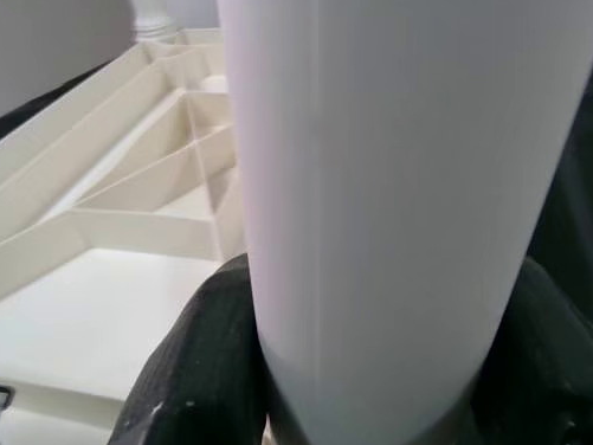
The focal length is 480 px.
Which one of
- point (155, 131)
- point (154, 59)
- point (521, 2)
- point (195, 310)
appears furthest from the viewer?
point (154, 59)

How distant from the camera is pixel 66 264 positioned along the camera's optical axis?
0.30m

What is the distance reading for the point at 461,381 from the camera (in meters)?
0.06

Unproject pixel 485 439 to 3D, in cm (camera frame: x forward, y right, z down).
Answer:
(6.5, 2.6, 3.0)

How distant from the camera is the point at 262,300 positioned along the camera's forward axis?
0.199 feet

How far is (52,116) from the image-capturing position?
0.41 m

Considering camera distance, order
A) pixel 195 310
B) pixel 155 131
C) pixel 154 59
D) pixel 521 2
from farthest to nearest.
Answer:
pixel 154 59
pixel 155 131
pixel 195 310
pixel 521 2

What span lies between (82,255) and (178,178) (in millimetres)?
81

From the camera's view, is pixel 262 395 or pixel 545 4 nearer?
pixel 545 4

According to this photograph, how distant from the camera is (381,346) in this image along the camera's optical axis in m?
0.05

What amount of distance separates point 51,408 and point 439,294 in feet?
0.73

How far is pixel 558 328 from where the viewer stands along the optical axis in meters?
0.06

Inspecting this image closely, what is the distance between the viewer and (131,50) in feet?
1.64

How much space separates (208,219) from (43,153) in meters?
0.20

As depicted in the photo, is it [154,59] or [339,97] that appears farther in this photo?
[154,59]

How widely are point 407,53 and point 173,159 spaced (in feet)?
1.03

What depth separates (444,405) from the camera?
0.06 m

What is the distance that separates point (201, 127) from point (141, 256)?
14.6 centimetres

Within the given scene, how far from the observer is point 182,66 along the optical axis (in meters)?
0.49

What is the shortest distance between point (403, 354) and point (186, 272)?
0.785 feet

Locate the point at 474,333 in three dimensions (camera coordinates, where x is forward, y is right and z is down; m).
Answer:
(0.057, 0.022, 0.013)

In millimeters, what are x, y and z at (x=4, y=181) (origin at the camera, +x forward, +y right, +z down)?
(363, -216, -30)
